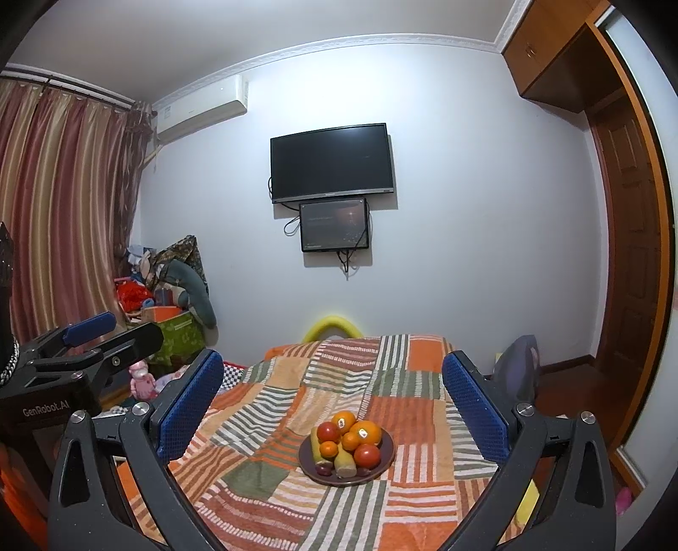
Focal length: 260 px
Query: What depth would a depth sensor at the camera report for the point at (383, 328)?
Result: 1.58 m
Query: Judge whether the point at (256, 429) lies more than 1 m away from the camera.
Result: No
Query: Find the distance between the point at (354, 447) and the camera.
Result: 0.42 m
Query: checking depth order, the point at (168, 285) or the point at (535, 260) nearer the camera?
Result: The point at (535, 260)
